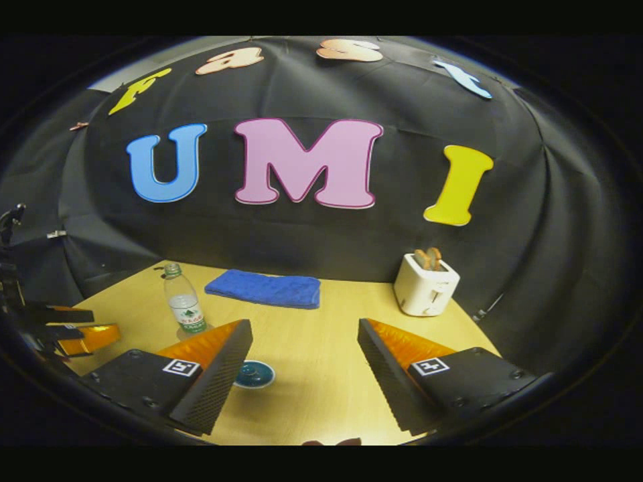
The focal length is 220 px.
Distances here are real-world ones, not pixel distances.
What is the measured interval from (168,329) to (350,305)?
503 millimetres

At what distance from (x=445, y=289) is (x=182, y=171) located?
2.802 feet

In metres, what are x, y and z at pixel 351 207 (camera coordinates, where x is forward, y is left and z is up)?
(0.592, -0.086, 0.106)

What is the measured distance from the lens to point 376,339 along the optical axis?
113 millimetres

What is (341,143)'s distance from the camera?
1.703 ft

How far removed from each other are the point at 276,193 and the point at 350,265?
0.343m

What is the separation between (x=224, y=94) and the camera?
0.464m

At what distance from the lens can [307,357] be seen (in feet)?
1.236

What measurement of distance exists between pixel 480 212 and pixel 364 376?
630 millimetres

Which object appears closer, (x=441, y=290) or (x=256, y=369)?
(x=256, y=369)

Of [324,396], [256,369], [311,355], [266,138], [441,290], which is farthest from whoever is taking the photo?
[266,138]

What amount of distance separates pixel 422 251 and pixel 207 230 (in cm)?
71.4

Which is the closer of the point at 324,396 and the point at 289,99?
the point at 324,396

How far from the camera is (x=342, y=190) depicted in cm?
57.1

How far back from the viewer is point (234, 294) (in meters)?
0.569

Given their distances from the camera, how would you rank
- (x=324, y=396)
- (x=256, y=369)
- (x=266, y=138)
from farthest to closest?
1. (x=266, y=138)
2. (x=256, y=369)
3. (x=324, y=396)

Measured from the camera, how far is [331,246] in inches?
25.77

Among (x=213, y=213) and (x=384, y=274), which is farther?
(x=384, y=274)

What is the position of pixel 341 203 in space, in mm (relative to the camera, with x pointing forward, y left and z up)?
(588, -56, 120)

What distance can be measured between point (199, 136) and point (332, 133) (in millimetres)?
405

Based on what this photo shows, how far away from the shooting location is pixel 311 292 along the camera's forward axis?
2.006 feet

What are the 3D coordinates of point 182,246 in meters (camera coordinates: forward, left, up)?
(0.679, 0.517, -0.021)

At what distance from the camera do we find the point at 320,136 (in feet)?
1.688
